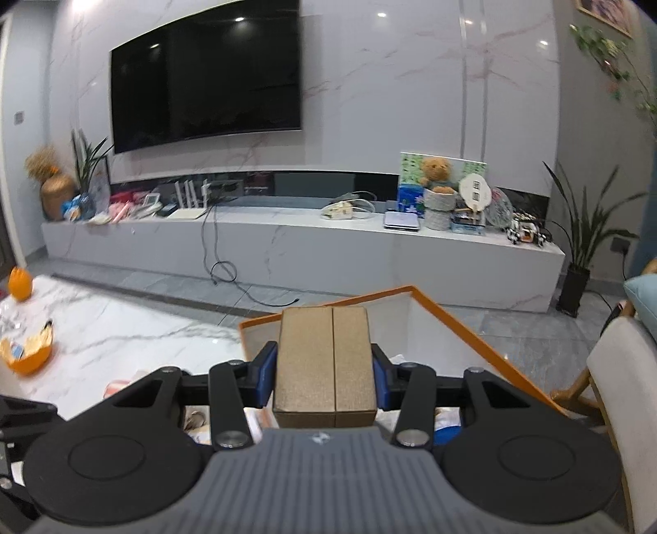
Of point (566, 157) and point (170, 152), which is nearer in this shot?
point (566, 157)

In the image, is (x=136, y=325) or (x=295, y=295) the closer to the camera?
(x=136, y=325)

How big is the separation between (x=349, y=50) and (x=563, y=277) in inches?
58.20

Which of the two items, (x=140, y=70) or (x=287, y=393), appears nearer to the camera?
(x=287, y=393)

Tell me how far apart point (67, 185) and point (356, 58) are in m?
2.081

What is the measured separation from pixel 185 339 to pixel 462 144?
1301mm

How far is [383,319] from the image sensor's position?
375mm

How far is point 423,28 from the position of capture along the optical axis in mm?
961

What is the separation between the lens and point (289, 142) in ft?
4.408

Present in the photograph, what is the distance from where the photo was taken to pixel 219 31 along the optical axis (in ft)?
3.394

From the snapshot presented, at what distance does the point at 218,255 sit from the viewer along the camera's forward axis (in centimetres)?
139.2

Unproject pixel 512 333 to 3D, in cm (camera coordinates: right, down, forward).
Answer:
(76.6, 22.8, 106.6)

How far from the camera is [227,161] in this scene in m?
1.449

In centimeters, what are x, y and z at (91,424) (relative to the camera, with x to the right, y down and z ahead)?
(-5.3, 3.4, 5.0)

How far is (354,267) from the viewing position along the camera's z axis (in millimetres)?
1276

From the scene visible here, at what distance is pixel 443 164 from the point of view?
116.5 centimetres

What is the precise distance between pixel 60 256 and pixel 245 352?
2438mm

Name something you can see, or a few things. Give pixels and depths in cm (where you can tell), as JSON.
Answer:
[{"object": "orange peel bowl", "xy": [28, 353]}, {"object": "chair", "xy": [624, 387]}, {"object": "brown cardboard box", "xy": [325, 362], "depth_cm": 11.9}, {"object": "orange box", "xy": [451, 325], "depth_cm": 30.9}]
